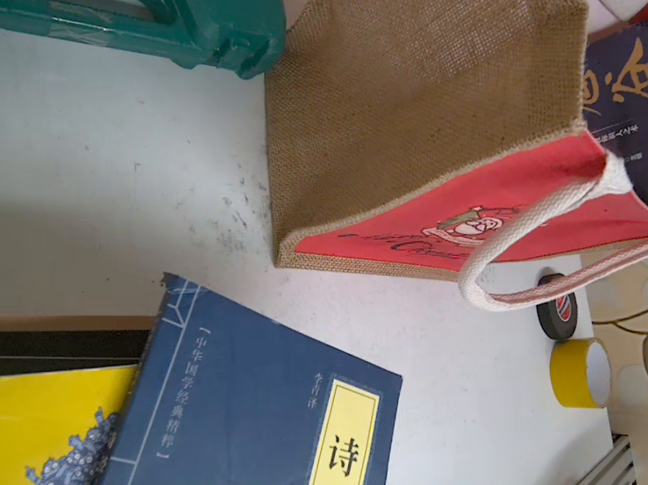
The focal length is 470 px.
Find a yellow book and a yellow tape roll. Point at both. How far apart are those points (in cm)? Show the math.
Yellow book: at (0, 444), depth ≈ 15.0 cm
Yellow tape roll: at (581, 376), depth ≈ 62.0 cm
Difference across the image ≈ 38.6 cm
Depth difference = 62.0 − 15.0 = 47.0 cm
Straight-line distance = √(difference across the image² + depth difference²) = √(38.6² + 47.0²) = 60.8 cm
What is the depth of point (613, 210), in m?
0.302
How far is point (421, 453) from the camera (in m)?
0.455
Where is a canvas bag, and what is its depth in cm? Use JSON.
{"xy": [439, 167], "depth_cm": 27.1}
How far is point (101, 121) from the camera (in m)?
0.297
